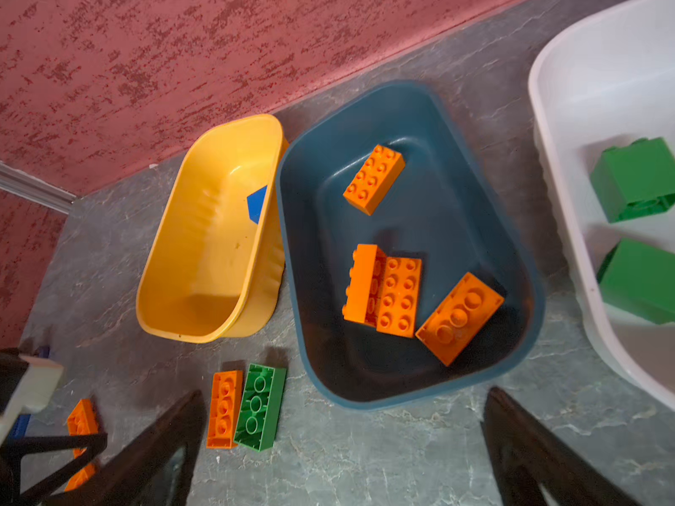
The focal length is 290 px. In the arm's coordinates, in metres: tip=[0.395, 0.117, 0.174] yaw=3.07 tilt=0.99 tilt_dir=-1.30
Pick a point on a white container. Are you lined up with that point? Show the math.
White container: at (644, 71)
Where the gripper would land if lowered straight down: (407, 399)
Gap right in the picture ≈ 0.199 m
Gap up in the picture ≈ 0.215 m
Picture right, in the arm's axes = (cos(yaw), sin(yaw)) = (cos(3.07), sin(3.07)) = (-0.997, 0.072)
Picture up, in the arm's axes = (-sin(yaw), cos(yaw)) = (-0.072, -0.997)
Move = gap right × picture right + gap up × picture up = 0.199 × (-0.997, 0.072) + 0.215 × (-0.072, -0.997) = (-0.214, -0.200) m
Target = tip + move = (0.395, 0.117) + (-0.214, -0.200) = (0.181, -0.083) m
Length of the move = √((-0.214)² + (-0.200)²) = 0.293 m
Lined up (within 0.02 m)? 0.293 ≥ 0.02, so no
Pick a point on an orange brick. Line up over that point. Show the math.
Orange brick: at (461, 315)
Where the gripper would land if lowered straight down: (407, 399)
Gap right in the picture ≈ 0.035 m
Gap up in the picture ≈ 0.054 m
Picture right, in the arm's axes = (cos(yaw), sin(yaw)) = (cos(3.07), sin(3.07)) = (-0.997, 0.072)
Picture up, in the arm's axes = (-sin(yaw), cos(yaw)) = (-0.072, -0.997)
Move = gap right × picture right + gap up × picture up = 0.035 × (-0.997, 0.072) + 0.054 × (-0.072, -0.997) = (-0.039, -0.051) m
Target = tip + move = (0.395, 0.117) + (-0.039, -0.051) = (0.356, 0.066) m
Length of the move = √((-0.039)² + (-0.051)²) = 0.064 m
Lined up to begin with (within 0.02 m)? 0.064 ≥ 0.02, so no
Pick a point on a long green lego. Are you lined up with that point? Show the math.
Long green lego: at (638, 178)
Where the gripper would land if lowered straight down: (407, 399)
Gap right in the picture ≈ 0.157 m
Gap up in the picture ≈ 0.120 m
Picture right, in the arm's axes = (cos(yaw), sin(yaw)) = (cos(3.07), sin(3.07)) = (-0.997, 0.072)
Picture up, in the arm's axes = (-sin(yaw), cos(yaw)) = (-0.072, -0.997)
Move = gap right × picture right + gap up × picture up = 0.157 × (-0.997, 0.072) + 0.120 × (-0.072, -0.997) = (-0.165, -0.108) m
Target = tip + move = (0.395, 0.117) + (-0.165, -0.108) = (0.230, 0.009) m
Length of the move = √((-0.165)² + (-0.108)²) = 0.197 m
Lined up (within 0.02 m)? 0.197 ≥ 0.02, so no
